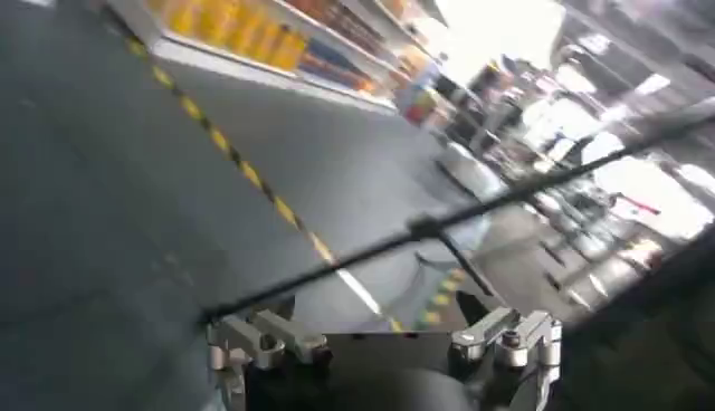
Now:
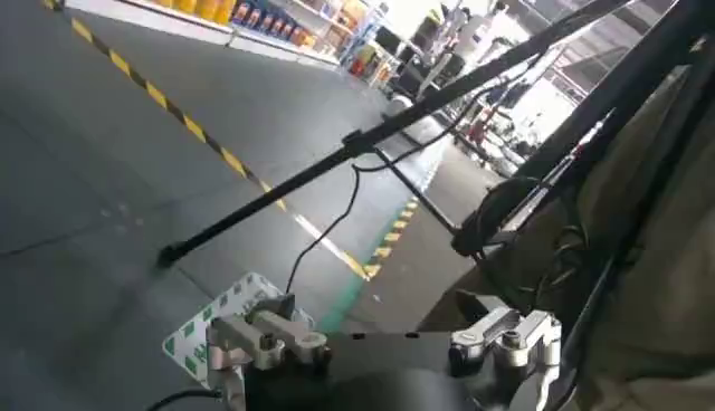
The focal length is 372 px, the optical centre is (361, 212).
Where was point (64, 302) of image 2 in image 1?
out of view
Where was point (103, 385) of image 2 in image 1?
out of view
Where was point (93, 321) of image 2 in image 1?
out of view
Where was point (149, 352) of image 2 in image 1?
out of view
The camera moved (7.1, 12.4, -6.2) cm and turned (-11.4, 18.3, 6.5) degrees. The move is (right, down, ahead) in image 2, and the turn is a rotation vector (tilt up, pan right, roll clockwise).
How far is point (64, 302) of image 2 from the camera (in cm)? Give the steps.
Match in image 1: out of view, so can't triangulate
Estimated depth ≈ 56.8 cm
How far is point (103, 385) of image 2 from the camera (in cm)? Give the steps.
Match in image 1: out of view, so can't triangulate
Estimated depth ≈ 51.8 cm
